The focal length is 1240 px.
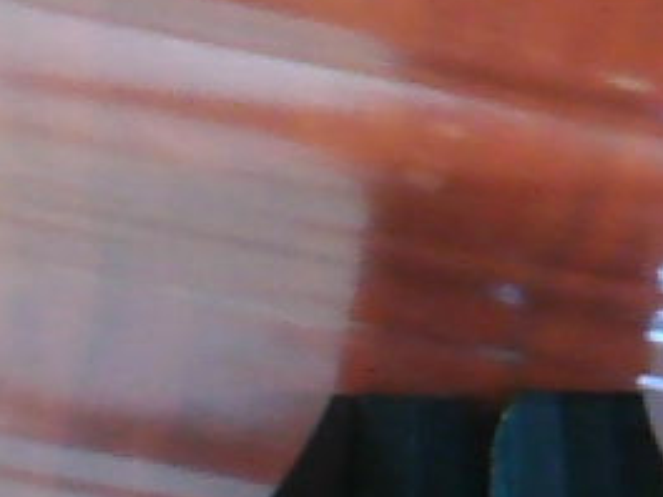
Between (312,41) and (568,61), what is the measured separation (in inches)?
0.86

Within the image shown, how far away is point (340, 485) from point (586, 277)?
32 millimetres

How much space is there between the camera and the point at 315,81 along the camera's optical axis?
108 mm

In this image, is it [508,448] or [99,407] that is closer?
[508,448]

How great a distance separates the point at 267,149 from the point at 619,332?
38 mm

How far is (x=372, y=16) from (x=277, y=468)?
53mm

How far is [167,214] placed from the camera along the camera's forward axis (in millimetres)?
119

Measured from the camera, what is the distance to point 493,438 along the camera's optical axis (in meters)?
0.10

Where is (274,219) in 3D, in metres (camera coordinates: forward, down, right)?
(0.117, -0.003, -0.005)

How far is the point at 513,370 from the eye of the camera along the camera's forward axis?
11.9 cm

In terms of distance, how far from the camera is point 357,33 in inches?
4.11

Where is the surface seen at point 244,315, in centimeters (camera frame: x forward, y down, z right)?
(12.3, 0.6, -0.8)

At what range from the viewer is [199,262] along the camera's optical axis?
121mm

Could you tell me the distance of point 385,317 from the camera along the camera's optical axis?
12.0 cm

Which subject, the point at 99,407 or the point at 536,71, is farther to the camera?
the point at 99,407

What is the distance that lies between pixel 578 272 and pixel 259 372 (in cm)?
3.4

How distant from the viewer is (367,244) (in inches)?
4.56

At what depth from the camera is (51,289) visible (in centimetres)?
12.7

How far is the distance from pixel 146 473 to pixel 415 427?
1.63 inches

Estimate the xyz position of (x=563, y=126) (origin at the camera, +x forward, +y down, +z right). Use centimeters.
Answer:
(10.6, -1.1, 2.0)
